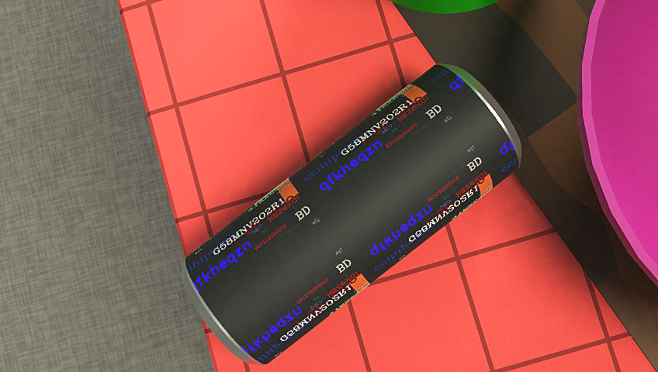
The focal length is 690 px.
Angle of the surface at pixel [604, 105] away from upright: 44°
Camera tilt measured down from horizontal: 84°
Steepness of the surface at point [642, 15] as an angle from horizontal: 46°
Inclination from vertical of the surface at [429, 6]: 1°
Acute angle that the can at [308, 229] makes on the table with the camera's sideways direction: 38°
